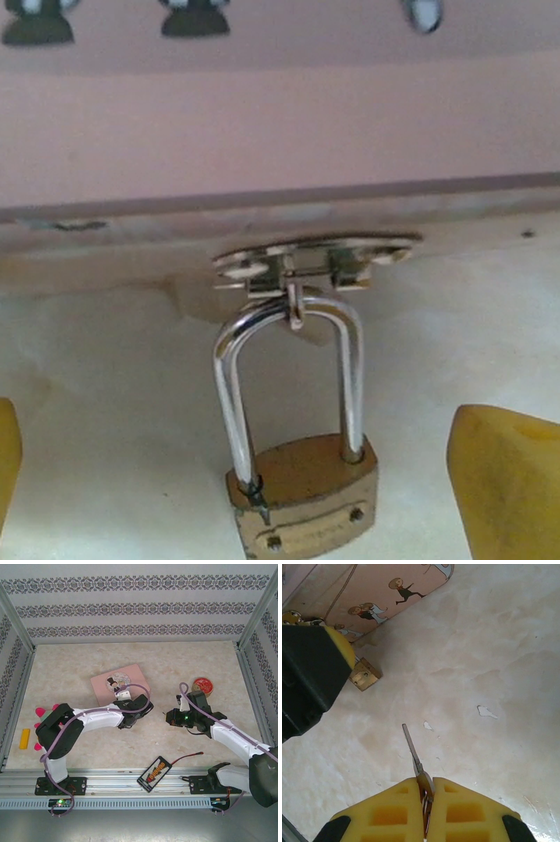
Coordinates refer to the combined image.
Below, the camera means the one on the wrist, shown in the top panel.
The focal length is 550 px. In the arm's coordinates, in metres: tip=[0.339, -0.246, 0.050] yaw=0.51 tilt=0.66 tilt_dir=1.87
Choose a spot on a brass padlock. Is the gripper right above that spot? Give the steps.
Brass padlock: at (305, 497)
Going straight down, the gripper lands at: (210, 404)
Offset right in the picture ≈ 0.015 m
Offset up in the picture ≈ -0.014 m
Picture right, in the arm's axes = (cos(yaw), sin(yaw)) = (cos(0.51), sin(0.51)) = (0.873, 0.488)
Picture up, in the arm's axes = (-sin(yaw), cos(yaw)) = (-0.488, 0.873)
Move = offset right × picture right + offset up × picture up = 0.015 × (0.873, 0.488) + (-0.014) × (-0.488, 0.873) = (0.020, -0.005) m
Target = tip + move = (0.339, -0.246) + (0.020, -0.005) = (0.359, -0.251) m
Length of the move = √(0.020² + (-0.005)²) = 0.021 m
Lined up (within 0.02 m)? 0.021 ≥ 0.02, so no
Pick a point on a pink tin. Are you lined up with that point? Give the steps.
Pink tin: at (240, 128)
Going straight down, the gripper lands at: (210, 404)
Offset right in the picture ≈ -0.008 m (measured parallel to the ground, though from here the point appears right of the landing spot)
Offset up in the picture ≈ 0.035 m
Picture right, in the arm's axes = (cos(yaw), sin(yaw)) = (cos(0.51), sin(0.51)) = (0.873, 0.488)
Picture up, in the arm's axes = (-sin(yaw), cos(yaw)) = (-0.488, 0.873)
Move = offset right × picture right + offset up × picture up = -0.008 × (0.873, 0.488) + 0.035 × (-0.488, 0.873) = (-0.024, 0.027) m
Target = tip + move = (0.339, -0.246) + (-0.024, 0.027) = (0.315, -0.219) m
Length of the move = √((-0.024)² + 0.027²) = 0.036 m
Lined up (within 0.02 m)? 0.036 ≥ 0.02, so no
